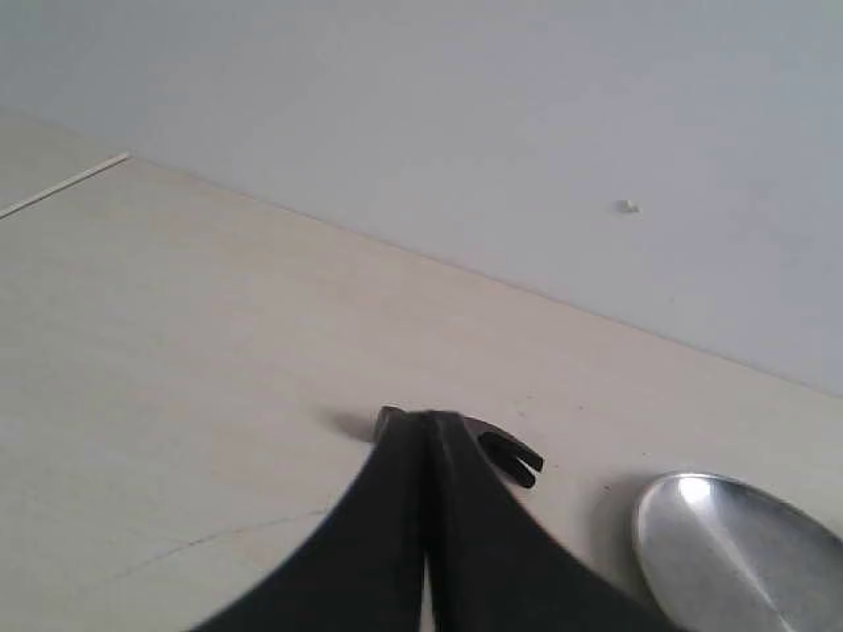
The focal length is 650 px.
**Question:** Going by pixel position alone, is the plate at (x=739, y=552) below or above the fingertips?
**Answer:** below

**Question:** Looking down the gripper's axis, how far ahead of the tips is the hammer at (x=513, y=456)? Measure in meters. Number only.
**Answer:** 0.266

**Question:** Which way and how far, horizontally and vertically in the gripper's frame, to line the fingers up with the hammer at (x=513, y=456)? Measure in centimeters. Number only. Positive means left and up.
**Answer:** -6.1, -18.7

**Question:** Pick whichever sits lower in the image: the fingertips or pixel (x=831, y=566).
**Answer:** pixel (x=831, y=566)

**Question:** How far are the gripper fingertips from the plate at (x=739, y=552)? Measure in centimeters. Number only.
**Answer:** 39.2

